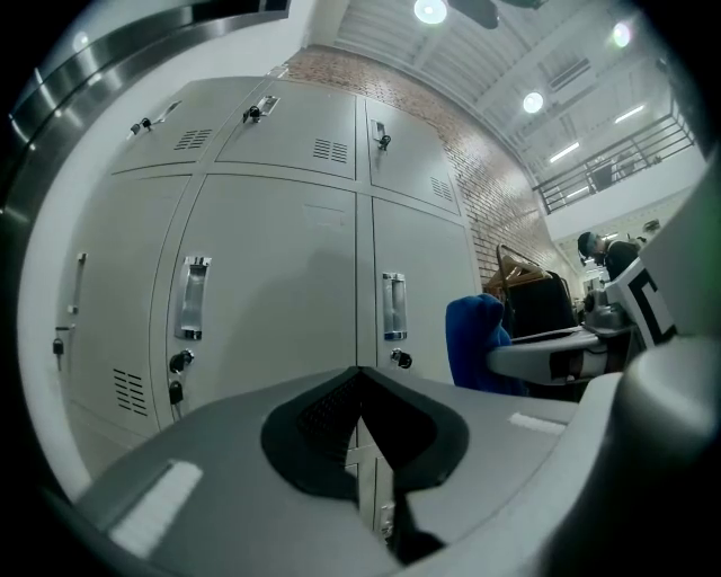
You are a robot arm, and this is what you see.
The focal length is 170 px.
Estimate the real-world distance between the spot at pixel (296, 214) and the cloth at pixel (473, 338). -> ~27.4 centimeters
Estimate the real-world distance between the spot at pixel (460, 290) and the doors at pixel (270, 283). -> ~35.2 centimeters
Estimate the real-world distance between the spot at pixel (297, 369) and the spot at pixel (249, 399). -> ~15.1 centimeters
